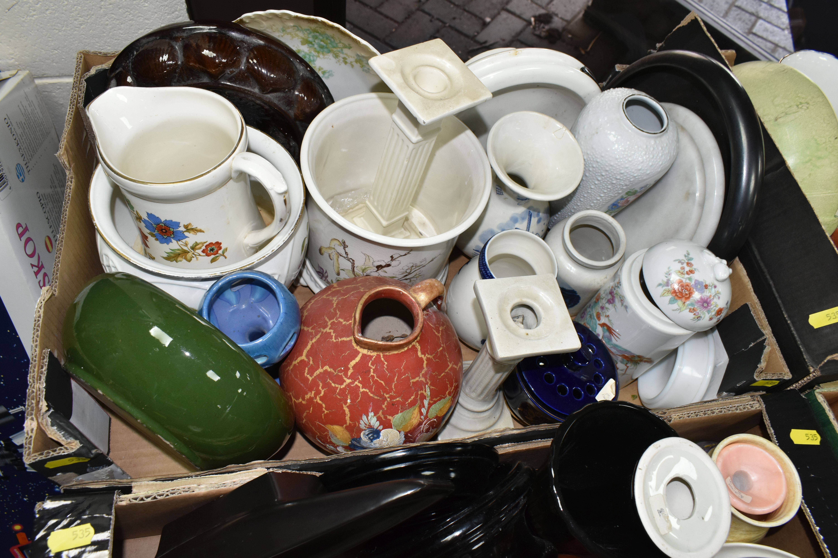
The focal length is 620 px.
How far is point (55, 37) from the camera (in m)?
0.58
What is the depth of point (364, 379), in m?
0.44
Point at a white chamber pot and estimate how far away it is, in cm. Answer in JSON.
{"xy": [200, 280], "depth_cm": 47.5}
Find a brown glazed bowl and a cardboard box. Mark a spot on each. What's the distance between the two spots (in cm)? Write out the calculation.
Brown glazed bowl: at (229, 74), depth ≈ 51.2 cm
Cardboard box: at (123, 437), depth ≈ 53.0 cm
Offset across the image ≈ 31.8 cm
Depth offset = 53.0 - 51.2 = 1.8 cm
Total distance = √(offset across the image² + depth offset²) = √(31.8² + 1.8²) = 31.9 cm
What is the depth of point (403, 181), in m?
0.54
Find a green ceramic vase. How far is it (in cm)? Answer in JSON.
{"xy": [172, 373], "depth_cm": 36.9}
